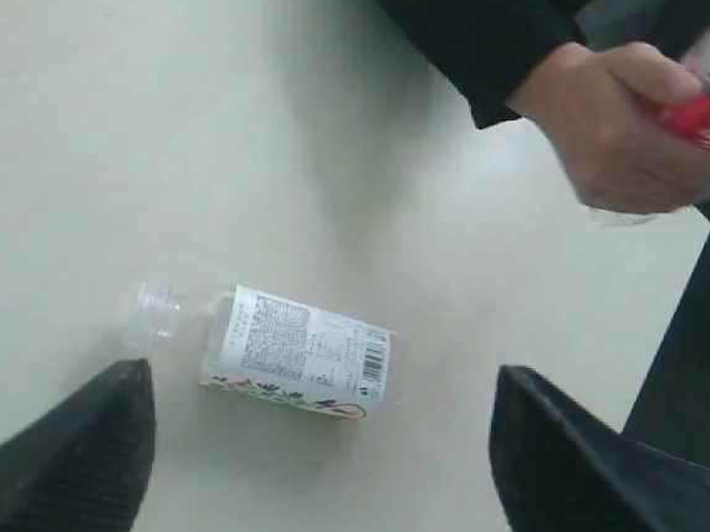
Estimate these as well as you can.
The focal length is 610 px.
Suppose a camera move to centre the red-label bottle at [694, 113] is too large. Which side of centre will the red-label bottle at [694, 113] end up on, right or left?
left
In a mirrored, selfie-style preview of this shot, which way from the floral bottle at [304, 353] is the red-label bottle at [694, 113]: right or left?
left
